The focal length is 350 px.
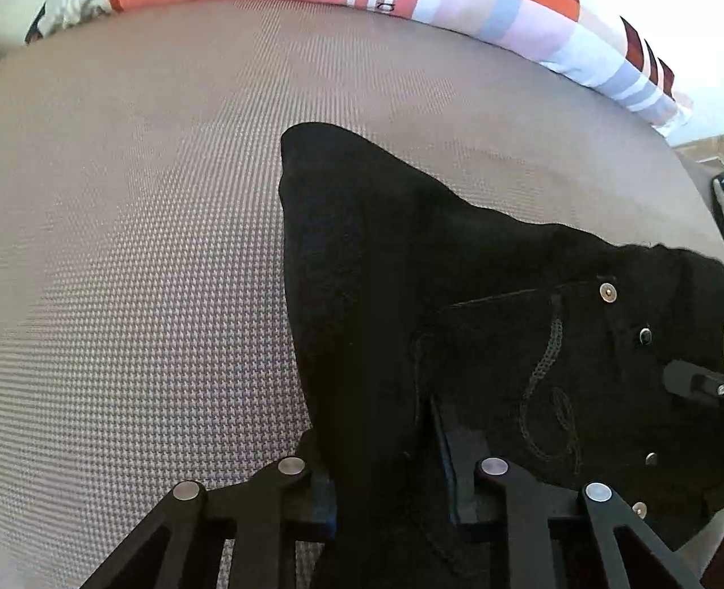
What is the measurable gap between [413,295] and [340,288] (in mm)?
27

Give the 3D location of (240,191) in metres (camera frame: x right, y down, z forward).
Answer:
(-0.061, -0.051, 0.162)

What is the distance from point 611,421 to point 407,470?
0.304 ft

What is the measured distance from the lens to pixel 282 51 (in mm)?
227

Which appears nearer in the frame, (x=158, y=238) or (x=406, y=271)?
(x=406, y=271)

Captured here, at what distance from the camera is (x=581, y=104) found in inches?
13.19

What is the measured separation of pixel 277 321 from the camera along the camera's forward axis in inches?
5.51

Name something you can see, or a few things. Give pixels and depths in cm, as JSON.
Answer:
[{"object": "back pocket", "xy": [548, 371], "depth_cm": 11.8}, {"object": "gray woven bed cover", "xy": [123, 276], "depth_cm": 13.2}, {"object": "black pants", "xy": [435, 287], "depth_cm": 12.1}]

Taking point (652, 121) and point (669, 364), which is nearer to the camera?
point (669, 364)

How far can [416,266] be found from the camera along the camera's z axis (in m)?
0.120

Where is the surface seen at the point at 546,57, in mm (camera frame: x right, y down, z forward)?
(233, -317, 335)

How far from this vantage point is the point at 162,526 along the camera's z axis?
0.054 metres

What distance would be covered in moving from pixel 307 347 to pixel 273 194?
0.097 metres

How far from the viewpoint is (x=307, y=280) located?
102 millimetres

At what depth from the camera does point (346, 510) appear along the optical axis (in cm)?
8.4

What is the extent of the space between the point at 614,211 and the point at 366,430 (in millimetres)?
285

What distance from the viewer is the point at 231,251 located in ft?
0.486

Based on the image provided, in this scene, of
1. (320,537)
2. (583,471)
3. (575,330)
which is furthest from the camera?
(575,330)
